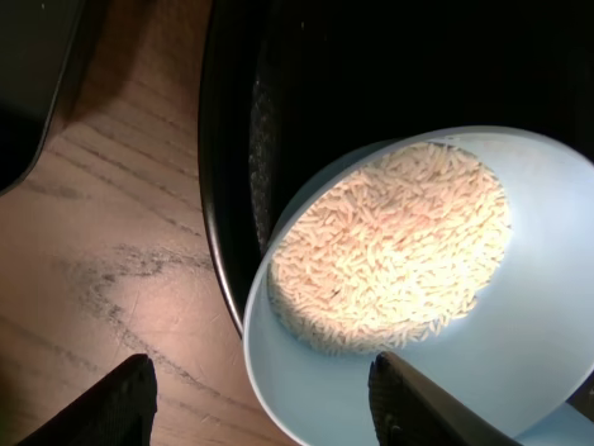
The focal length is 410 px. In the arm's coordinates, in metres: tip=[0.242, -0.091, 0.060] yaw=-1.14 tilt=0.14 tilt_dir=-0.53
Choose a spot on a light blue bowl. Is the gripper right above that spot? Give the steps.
Light blue bowl: pixel (516, 355)
Going straight down, the gripper lands at: (243, 259)
Offset right in the image ~ 0.106 m
Offset up in the image ~ -0.038 m
Image right, in the arm's axes = (cos(yaw), sin(yaw)) = (cos(-1.14), sin(-1.14)) = (0.418, -0.909)
Image up, in the arm's axes = (-sin(yaw), cos(yaw)) = (0.909, 0.418)
Move = offset right * image right + offset up * image up = 0.106 * (0.418, -0.909) + (-0.038) * (0.909, 0.418) = (0.010, -0.112) m
Goal = tip + move = (0.242, -0.091) + (0.010, -0.112) = (0.252, -0.203) m
Length of the move = sqrt(0.010**2 + (-0.112)**2) = 0.112 m
Lined up (within 0.02 m)? 0.112 >= 0.02, so no
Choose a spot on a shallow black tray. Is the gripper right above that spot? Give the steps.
Shallow black tray: pixel (338, 75)
Going straight down, the gripper lands at: (243, 259)
Offset right in the image ~ 0.033 m
Offset up in the image ~ 0.064 m
Image right, in the arm's axes = (cos(yaw), sin(yaw)) = (cos(-1.14), sin(-1.14)) = (0.418, -0.909)
Image up, in the arm's axes = (-sin(yaw), cos(yaw)) = (0.909, 0.418)
Move = offset right * image right + offset up * image up = 0.033 * (0.418, -0.909) + 0.064 * (0.909, 0.418) = (0.072, -0.003) m
Goal = tip + move = (0.242, -0.091) + (0.072, -0.003) = (0.314, -0.094) m
Length of the move = sqrt(0.072**2 + (-0.003)**2) = 0.072 m
Lined up (within 0.02 m)? 0.072 >= 0.02, so no
